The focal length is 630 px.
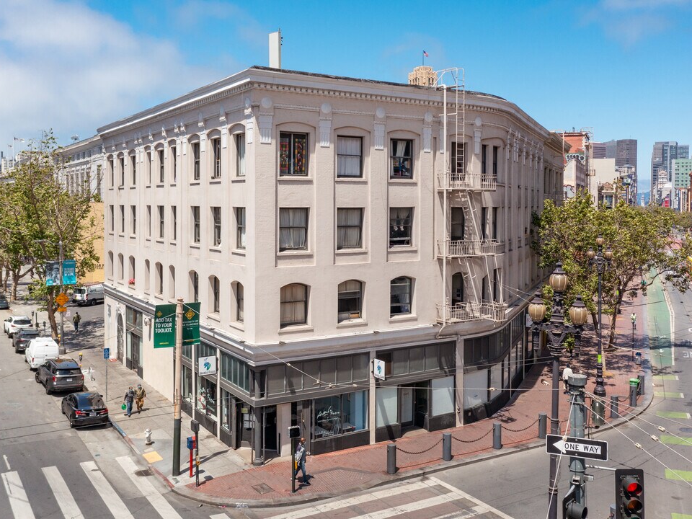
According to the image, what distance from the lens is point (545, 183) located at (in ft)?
163

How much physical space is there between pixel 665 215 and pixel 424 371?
27.6 meters

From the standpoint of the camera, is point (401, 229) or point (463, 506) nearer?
point (463, 506)

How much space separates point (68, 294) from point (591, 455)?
55086mm

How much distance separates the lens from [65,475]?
23046 millimetres

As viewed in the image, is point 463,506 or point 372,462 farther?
point 372,462

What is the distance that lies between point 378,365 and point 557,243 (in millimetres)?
19498

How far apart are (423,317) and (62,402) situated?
18.2 metres

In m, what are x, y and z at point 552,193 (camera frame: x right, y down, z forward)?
(17.06, -5.45, 52.34)

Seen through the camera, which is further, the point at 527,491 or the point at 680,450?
the point at 680,450

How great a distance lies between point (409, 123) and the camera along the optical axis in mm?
27520

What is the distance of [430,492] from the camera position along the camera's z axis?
21.8 metres

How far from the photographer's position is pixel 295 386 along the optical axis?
81.7 ft

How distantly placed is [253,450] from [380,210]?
1102 cm

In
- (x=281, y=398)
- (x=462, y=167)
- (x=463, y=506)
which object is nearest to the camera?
(x=463, y=506)

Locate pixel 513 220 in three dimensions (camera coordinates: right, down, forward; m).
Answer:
(9.42, -2.17, 35.61)

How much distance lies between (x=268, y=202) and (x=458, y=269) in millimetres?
9886

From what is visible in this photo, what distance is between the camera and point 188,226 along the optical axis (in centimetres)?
3094

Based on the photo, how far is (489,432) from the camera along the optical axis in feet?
92.8

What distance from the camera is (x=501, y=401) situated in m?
32.5

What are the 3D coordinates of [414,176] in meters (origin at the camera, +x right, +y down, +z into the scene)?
(3.01, -3.68, 27.96)

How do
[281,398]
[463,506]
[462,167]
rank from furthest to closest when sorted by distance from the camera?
1. [462,167]
2. [281,398]
3. [463,506]

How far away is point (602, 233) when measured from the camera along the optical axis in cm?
3928
